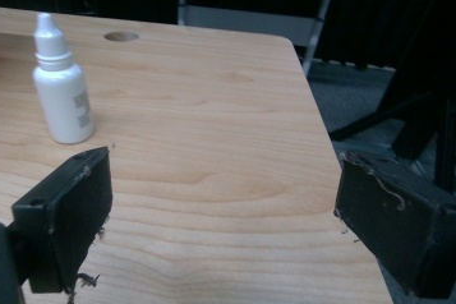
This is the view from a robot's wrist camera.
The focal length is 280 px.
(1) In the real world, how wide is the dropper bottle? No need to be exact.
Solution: 3 cm
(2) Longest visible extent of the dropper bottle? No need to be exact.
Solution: 8 cm
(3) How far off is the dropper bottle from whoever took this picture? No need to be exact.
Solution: 17 cm
